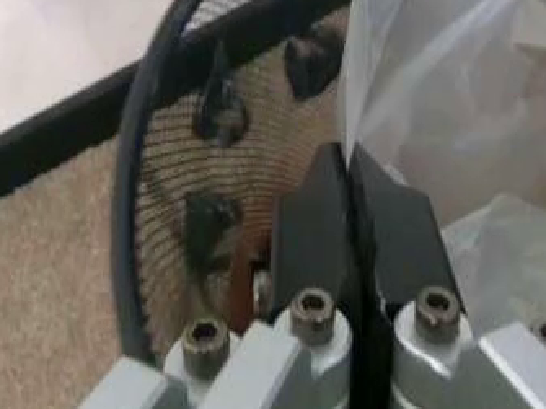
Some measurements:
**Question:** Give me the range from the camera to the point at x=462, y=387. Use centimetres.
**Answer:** 8.1cm

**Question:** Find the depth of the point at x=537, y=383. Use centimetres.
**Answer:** 6.9cm

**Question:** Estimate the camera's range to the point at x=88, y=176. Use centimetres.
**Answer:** 49.9cm

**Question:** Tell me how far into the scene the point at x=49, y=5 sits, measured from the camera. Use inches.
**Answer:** 16.3in

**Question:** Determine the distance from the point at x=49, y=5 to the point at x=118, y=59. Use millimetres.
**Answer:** 70mm

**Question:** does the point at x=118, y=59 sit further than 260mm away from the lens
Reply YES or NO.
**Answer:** YES

